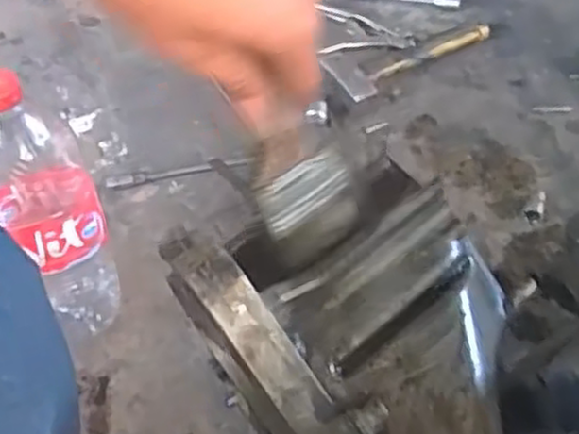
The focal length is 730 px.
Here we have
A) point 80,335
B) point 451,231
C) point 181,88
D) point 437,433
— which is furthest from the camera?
point 181,88

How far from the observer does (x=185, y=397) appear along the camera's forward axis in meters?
0.722

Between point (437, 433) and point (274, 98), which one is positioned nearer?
point (274, 98)

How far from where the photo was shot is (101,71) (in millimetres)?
1019

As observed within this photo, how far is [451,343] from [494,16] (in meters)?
0.909

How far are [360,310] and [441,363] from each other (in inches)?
1.64

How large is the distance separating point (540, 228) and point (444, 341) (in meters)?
0.567

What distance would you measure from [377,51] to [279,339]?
0.801 meters

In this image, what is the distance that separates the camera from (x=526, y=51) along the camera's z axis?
1.067 metres

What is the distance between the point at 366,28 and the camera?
3.550ft

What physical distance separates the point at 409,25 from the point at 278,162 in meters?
0.850

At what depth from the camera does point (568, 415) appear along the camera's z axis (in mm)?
313

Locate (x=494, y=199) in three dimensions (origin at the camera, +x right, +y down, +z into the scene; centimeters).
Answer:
(24.7, -2.3, 88.1)

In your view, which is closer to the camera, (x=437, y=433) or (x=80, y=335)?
(x=437, y=433)

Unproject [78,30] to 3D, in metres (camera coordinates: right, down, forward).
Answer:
(-0.319, -0.284, 1.086)

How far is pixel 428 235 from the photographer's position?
35.2 centimetres

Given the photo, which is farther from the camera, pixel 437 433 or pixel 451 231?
pixel 451 231

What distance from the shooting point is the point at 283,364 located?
1.000 feet

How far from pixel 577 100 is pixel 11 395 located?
0.924 meters

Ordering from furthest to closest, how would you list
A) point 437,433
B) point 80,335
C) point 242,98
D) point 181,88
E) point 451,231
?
point 181,88
point 80,335
point 451,231
point 437,433
point 242,98

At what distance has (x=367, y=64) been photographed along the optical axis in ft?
3.340

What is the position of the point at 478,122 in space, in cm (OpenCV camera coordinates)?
(25.4, -12.9, 97.0)

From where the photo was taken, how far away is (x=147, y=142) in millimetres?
934
